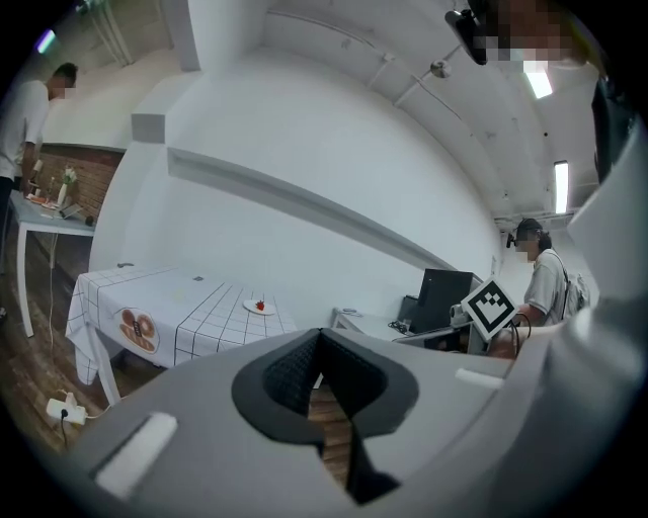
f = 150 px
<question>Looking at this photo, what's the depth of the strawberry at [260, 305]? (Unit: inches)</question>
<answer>Estimated at 25.0 inches.</answer>
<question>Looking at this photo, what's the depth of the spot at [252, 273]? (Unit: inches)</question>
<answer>Estimated at 37.9 inches.</answer>
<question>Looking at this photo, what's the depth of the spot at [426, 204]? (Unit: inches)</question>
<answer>Estimated at 51.5 inches.</answer>
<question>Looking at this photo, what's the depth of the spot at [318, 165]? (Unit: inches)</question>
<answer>Estimated at 37.2 inches.</answer>
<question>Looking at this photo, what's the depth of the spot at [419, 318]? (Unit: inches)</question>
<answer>Estimated at 34.8 inches.</answer>
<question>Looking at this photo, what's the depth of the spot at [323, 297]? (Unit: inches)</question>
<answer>Estimated at 44.3 inches.</answer>
